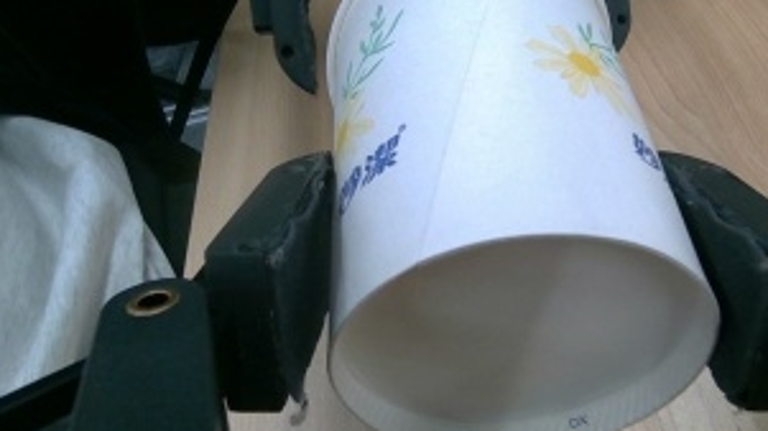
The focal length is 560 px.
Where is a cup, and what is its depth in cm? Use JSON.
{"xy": [526, 312], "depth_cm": 7.2}
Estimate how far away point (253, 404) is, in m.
0.071
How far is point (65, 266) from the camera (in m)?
0.236
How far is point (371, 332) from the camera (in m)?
0.072
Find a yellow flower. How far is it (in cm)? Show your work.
Pixel: (570, 57)
Endpoints: (546, 41), (634, 110)
Apparent size = √((634 − 546)² + (110 − 41)²) = 112 px
Actual size ≈ 1.8 cm
Depth = focal length × actual size / apparent size = 560 × 1.8 / 112 = 9.0 cm
